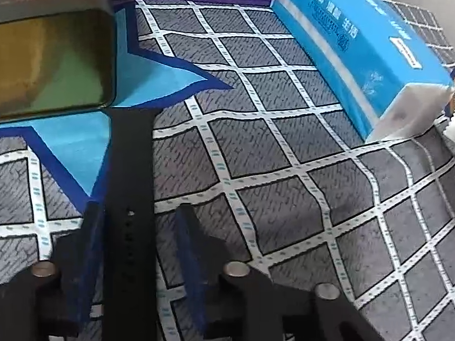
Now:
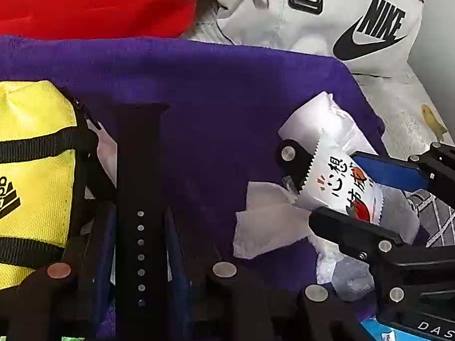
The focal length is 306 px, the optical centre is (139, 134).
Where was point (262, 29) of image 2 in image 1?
out of view
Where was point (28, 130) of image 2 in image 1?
out of view
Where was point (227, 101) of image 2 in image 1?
out of view
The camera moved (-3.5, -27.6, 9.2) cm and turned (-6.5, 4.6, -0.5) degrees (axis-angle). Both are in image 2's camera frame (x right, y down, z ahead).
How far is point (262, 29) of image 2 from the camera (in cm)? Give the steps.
Match in image 1: out of view, so can't triangulate
Depth by eye: about 23.4 cm
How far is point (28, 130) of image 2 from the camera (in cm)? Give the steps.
Match in image 1: out of view, so can't triangulate
Depth by eye: about 12.4 cm
